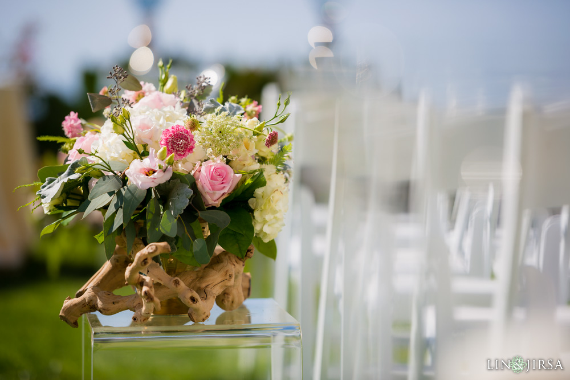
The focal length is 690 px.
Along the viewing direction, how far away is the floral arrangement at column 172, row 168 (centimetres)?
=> Looks like 95.4 cm.
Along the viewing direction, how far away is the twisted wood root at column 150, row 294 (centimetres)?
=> Looks like 91.2 cm.
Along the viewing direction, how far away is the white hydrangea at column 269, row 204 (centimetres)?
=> Looks like 97.3 cm.
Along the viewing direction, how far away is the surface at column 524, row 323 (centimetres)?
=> Looks like 97.3 cm.
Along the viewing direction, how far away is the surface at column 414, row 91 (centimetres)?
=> Looks like 108.9 cm.
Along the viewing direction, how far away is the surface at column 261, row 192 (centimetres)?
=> Looks like 97.8 cm.
